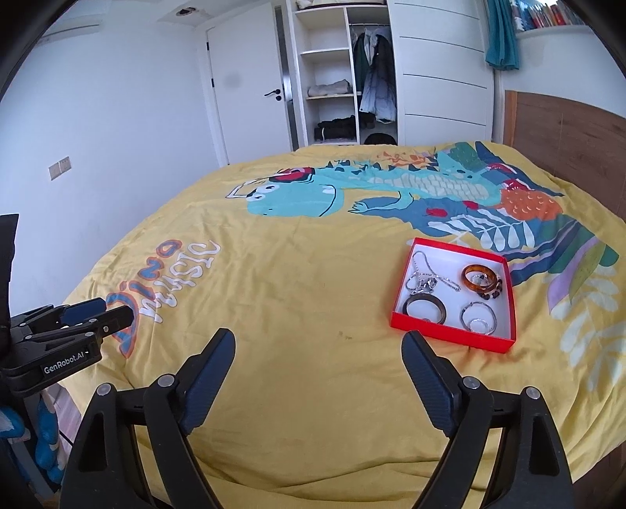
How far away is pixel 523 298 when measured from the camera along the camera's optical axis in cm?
31.9

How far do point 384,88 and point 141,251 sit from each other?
1683 mm

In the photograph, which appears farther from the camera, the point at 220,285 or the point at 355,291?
the point at 220,285

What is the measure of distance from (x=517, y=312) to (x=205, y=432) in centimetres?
51.1

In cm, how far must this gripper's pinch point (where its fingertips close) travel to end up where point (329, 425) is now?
19.4

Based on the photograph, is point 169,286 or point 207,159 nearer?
point 169,286

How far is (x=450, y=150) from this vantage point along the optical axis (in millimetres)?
999

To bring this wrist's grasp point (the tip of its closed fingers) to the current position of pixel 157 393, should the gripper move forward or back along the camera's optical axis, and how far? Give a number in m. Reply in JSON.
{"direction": "back", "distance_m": 0.066}

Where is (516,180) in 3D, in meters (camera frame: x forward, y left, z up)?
(0.628, -0.733, 0.323)

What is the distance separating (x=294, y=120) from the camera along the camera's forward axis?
6.289 ft

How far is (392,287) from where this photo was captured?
1.362 ft

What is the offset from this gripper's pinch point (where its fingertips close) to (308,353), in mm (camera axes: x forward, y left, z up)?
(203, 16, -88)

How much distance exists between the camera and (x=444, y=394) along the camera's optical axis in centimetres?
6.9

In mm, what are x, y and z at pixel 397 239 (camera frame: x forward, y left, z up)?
(519, -177, 63)

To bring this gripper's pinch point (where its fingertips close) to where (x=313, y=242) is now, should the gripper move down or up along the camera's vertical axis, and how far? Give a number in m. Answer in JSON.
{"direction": "up", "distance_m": 0.092}

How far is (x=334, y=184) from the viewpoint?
2.681ft

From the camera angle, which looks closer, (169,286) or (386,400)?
(386,400)

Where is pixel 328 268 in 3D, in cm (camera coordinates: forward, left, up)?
(47.7, -1.9, -0.2)

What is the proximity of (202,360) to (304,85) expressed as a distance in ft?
6.148

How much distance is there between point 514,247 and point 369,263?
0.370 metres

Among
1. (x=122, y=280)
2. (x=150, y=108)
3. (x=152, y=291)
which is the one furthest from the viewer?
(x=150, y=108)

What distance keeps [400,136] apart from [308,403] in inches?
66.23

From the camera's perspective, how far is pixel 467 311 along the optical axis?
13.74 inches

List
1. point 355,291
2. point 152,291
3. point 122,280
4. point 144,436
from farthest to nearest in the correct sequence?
1. point 122,280
2. point 152,291
3. point 355,291
4. point 144,436

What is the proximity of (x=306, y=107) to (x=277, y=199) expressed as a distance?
1.160 metres

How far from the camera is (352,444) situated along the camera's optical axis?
0.225 m

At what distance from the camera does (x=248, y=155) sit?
2225mm
